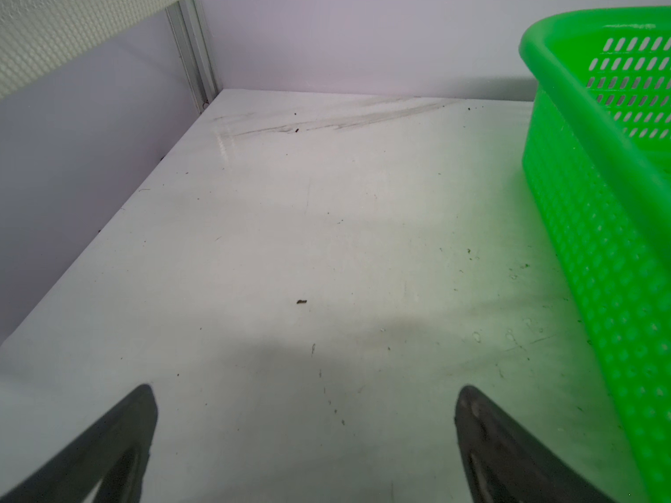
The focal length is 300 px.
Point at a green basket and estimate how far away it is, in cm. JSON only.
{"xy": [627, 257], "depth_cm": 13.3}
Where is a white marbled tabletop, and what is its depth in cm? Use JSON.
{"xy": [282, 229], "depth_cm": 24.4}
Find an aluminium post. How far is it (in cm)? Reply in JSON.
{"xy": [199, 49], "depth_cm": 39.4}
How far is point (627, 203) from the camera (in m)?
0.110
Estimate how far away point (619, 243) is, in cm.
13.8
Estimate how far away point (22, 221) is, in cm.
22.9
